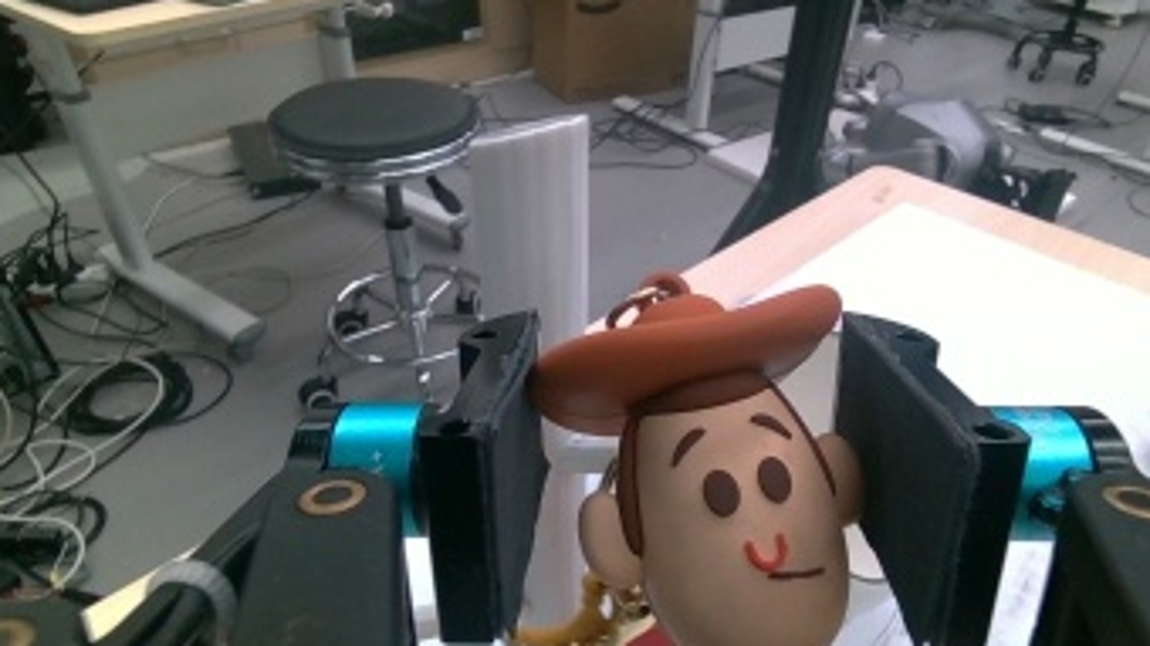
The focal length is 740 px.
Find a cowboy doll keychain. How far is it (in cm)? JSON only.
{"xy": [711, 532], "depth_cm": 8.4}
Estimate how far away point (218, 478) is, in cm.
119.4
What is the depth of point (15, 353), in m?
1.311
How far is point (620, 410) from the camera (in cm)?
9.4
